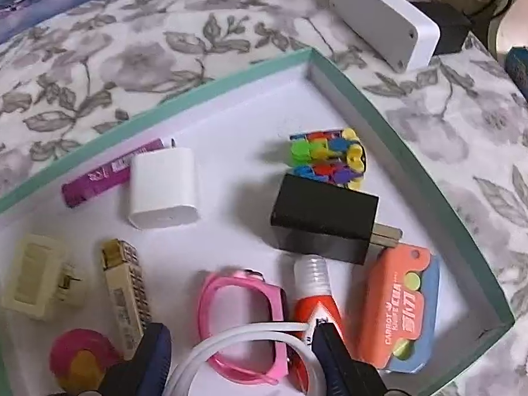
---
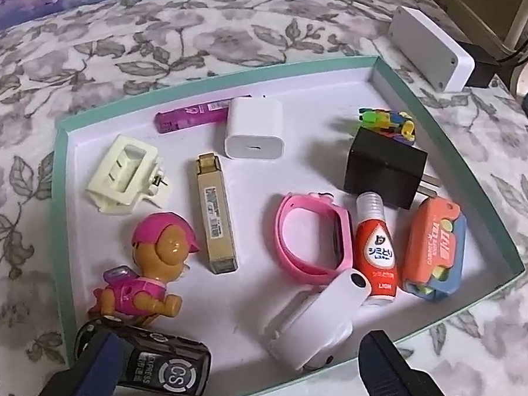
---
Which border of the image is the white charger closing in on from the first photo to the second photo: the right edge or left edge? right edge
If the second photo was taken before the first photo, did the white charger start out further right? yes
